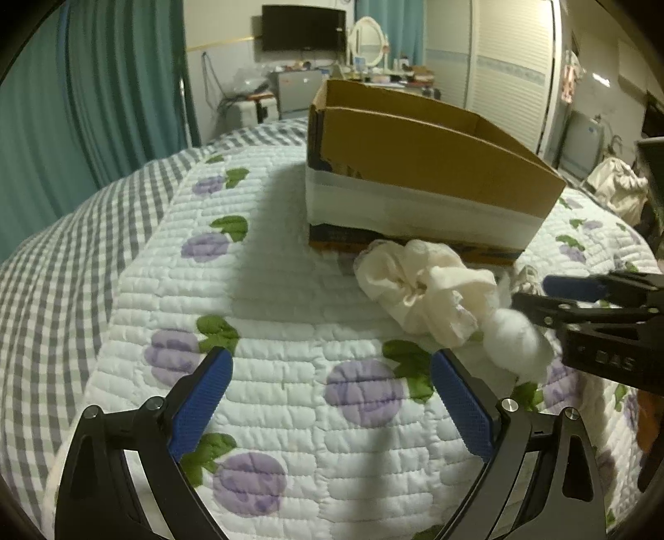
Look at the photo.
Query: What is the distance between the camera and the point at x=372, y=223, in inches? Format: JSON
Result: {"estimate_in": 6.8}
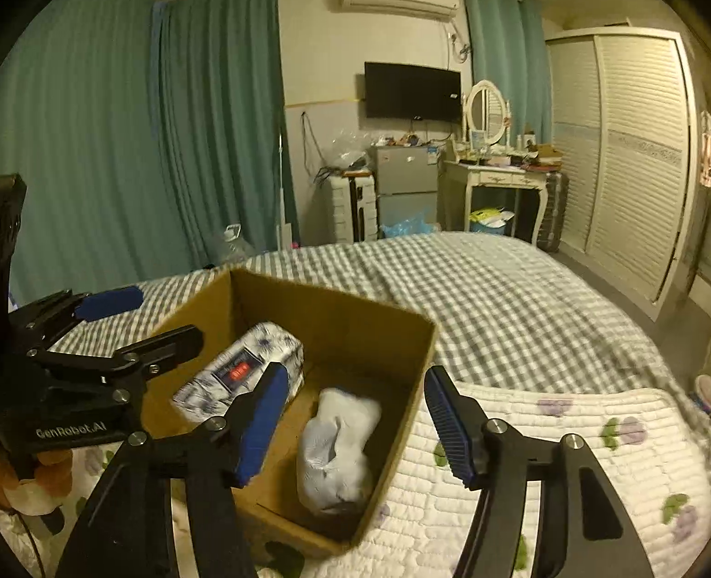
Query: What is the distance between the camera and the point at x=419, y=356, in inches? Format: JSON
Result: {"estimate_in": 9.6}
